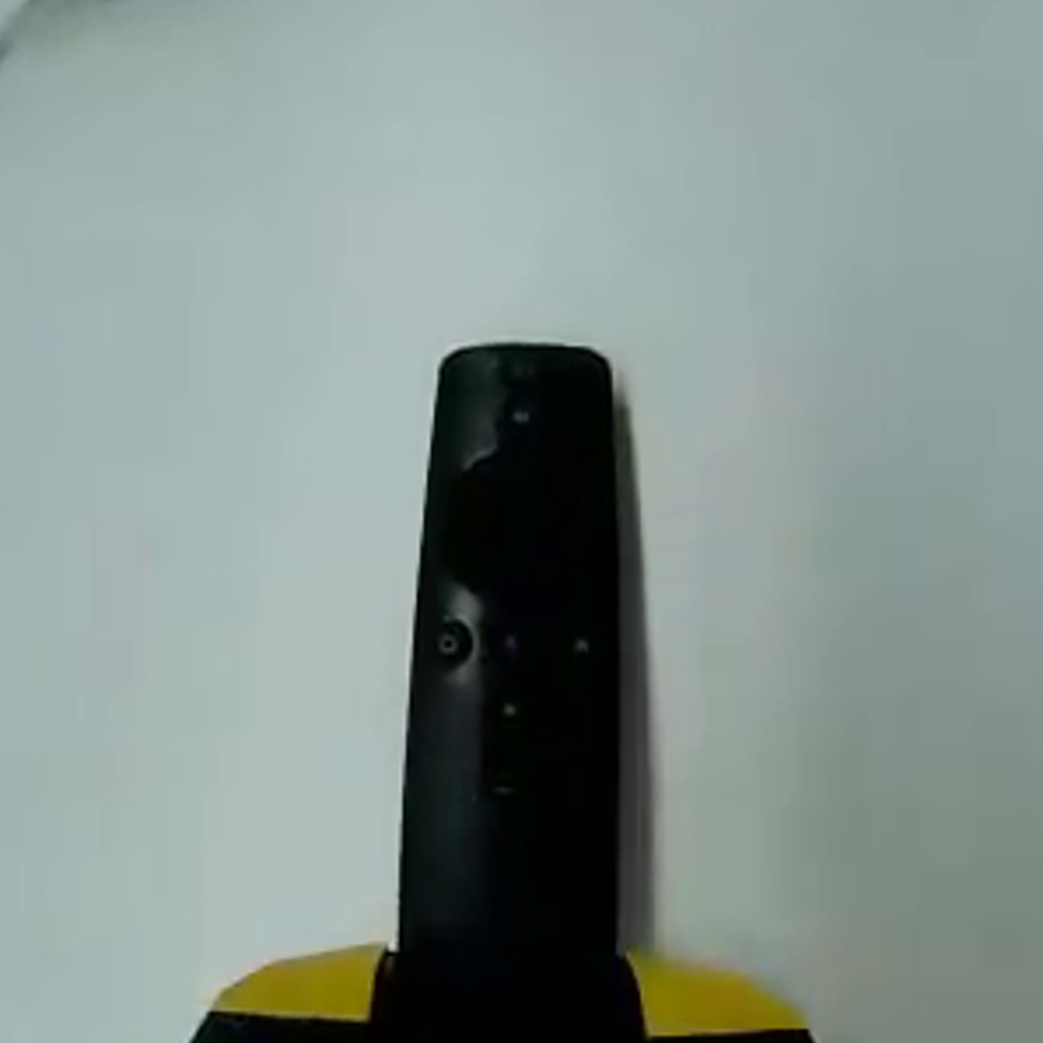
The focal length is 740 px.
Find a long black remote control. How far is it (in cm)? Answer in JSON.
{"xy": [509, 925], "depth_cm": 10.6}
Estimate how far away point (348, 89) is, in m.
0.215
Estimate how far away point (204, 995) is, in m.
0.143
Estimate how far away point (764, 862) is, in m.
0.132
